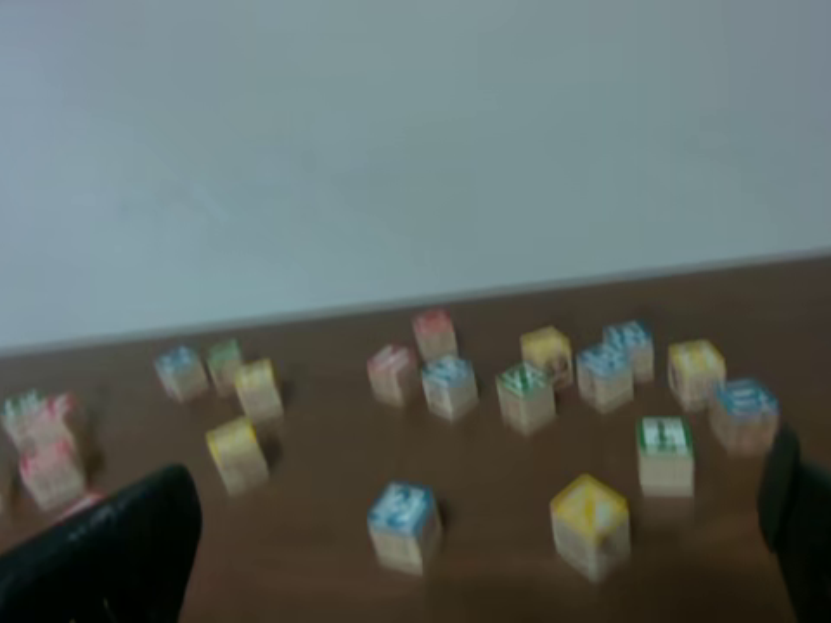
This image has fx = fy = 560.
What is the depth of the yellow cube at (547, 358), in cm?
43.4
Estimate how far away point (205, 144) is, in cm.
55.2
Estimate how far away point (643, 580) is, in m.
0.290
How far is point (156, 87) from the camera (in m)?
0.530
